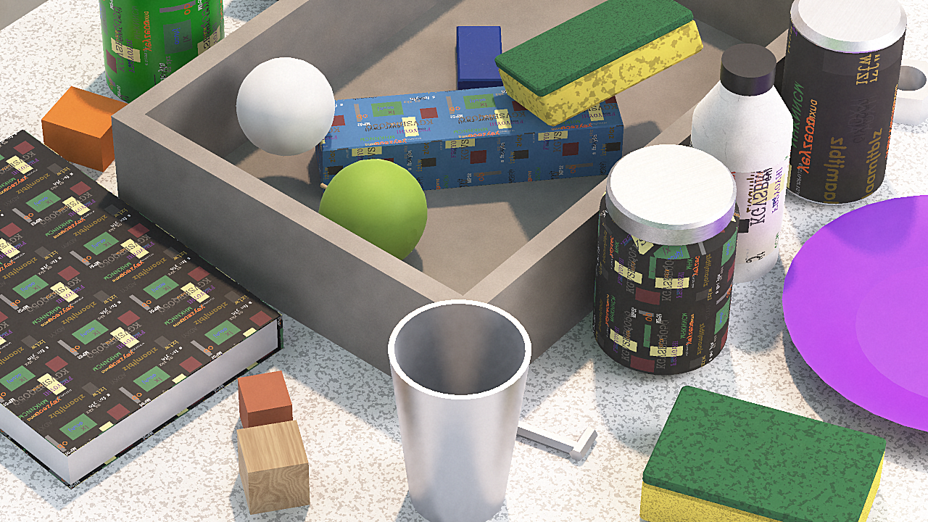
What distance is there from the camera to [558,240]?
5.145 feet

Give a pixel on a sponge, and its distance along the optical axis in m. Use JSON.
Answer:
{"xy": [597, 56], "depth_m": 1.656}

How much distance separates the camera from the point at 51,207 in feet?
5.434

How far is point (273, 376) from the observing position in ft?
5.098

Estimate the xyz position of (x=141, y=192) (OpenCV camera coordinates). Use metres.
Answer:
(-0.185, -0.039, 1.663)

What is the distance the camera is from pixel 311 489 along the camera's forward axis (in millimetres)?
1533

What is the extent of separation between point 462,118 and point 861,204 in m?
0.241

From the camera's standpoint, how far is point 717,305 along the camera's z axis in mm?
1572

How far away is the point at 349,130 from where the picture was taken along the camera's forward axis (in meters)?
1.688

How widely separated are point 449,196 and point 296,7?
0.476 ft

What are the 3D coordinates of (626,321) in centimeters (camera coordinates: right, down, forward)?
(8.8, 3.3, 157.3)

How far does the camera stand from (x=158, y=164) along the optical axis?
5.366 feet

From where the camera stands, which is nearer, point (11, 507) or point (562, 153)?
point (11, 507)

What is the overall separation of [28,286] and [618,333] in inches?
12.89

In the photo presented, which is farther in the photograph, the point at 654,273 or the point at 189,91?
the point at 189,91

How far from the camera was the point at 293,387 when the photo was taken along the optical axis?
1589mm

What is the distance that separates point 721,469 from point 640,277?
0.116 m

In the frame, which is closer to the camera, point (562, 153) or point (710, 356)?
point (710, 356)
